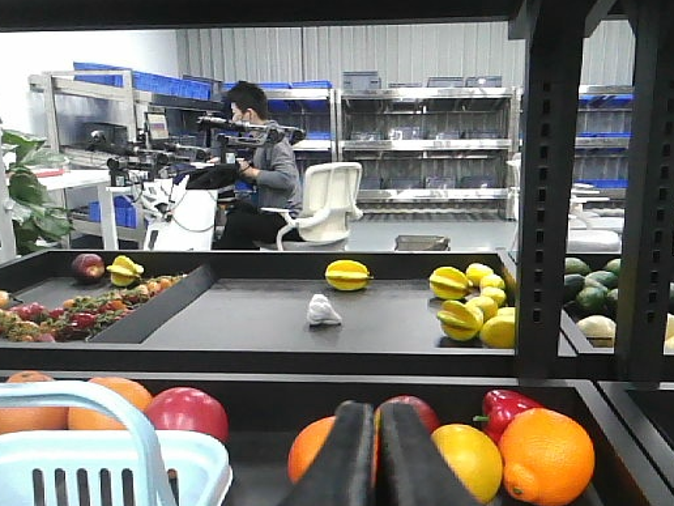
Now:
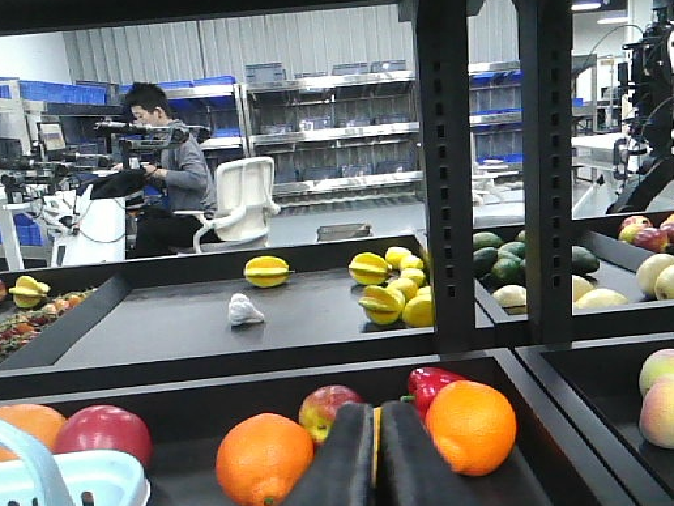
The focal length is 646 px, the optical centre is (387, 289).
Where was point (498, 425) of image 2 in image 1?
[575, 459]
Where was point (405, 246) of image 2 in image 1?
[487, 264]
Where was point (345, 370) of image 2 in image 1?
[419, 382]
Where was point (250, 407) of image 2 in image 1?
[324, 407]
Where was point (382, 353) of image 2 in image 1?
[457, 370]
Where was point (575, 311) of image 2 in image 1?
[666, 351]
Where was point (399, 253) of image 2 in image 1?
[480, 270]
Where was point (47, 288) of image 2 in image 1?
[141, 269]
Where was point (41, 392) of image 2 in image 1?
[129, 368]
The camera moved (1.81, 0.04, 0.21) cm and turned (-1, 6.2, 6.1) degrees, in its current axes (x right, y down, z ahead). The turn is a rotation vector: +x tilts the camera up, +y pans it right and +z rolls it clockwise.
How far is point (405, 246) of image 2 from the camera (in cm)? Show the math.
In image 1: (487, 264)
Lens distortion: small
With the camera's turn undone = (487, 264) rotated by (1, -6.2, -6.1) degrees = (413, 246)
Shift in x = 413 − 405 = 8 px, too small to triangulate
Depth by eye ≈ 161.5 cm
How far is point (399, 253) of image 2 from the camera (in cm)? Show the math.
In image 1: (480, 270)
Lens distortion: small
With the camera's turn undone = (480, 270) rotated by (1, -6.2, -6.1) degrees = (407, 253)
Shift in x = 407 − 399 = 8 px, too small to triangulate
Depth by eye ≈ 153.2 cm
